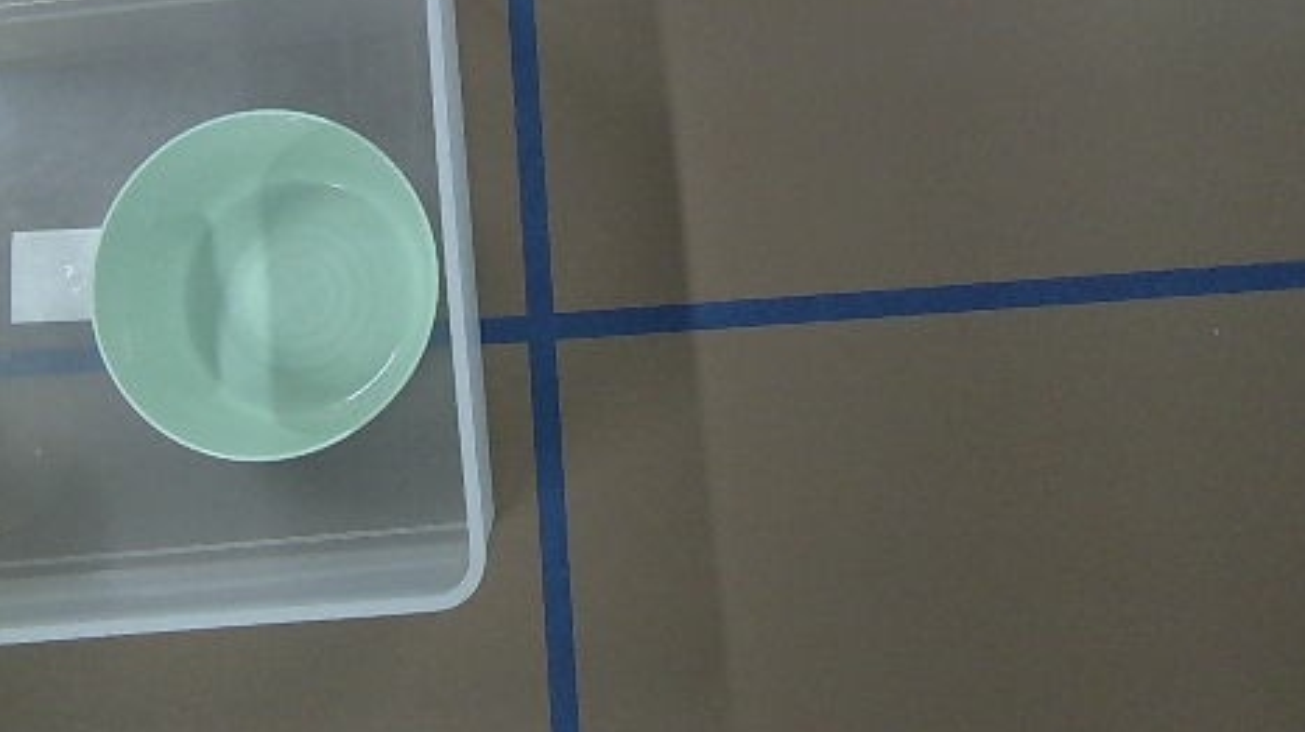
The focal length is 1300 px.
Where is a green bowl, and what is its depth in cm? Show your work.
Position in the image: (269, 266)
Edge pixels: (265, 113), (265, 459)
Span in the image = 459 - 113 = 346 px
Real span ≈ 12.1 cm
Depth = focal length · real span / span in the image = 1300 · 12.1 / 346 = 45.5 cm
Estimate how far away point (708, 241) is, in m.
0.481
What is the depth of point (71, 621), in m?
0.388
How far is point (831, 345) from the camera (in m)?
0.473
